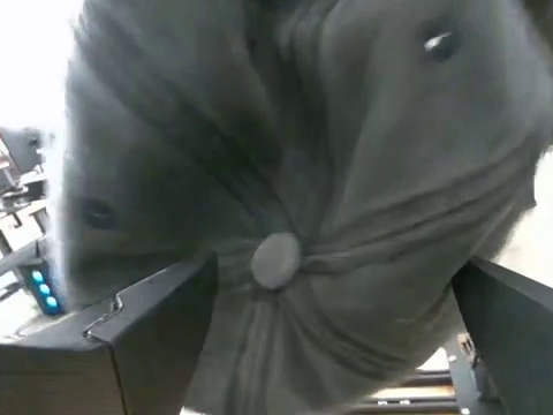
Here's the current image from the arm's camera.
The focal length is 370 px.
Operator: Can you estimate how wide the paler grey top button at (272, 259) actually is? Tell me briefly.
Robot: Looks like 1.4 centimetres.
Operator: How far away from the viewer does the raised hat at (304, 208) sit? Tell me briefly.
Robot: Depth: 10.4 centimetres.
